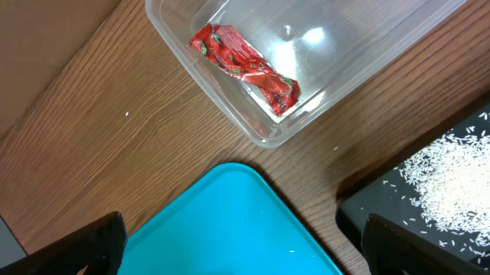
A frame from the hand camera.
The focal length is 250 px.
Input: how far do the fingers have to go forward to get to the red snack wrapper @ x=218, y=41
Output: 0.219 metres
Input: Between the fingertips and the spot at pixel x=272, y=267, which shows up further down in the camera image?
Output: the spot at pixel x=272, y=267
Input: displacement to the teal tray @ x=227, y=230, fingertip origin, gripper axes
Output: left by 0.024 metres; down by 0.198 metres; forward by 0.195 metres
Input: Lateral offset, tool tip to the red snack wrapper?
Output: left by 0.028 metres
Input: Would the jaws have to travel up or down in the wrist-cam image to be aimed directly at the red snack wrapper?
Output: up
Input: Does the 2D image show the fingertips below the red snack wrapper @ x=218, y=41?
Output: yes
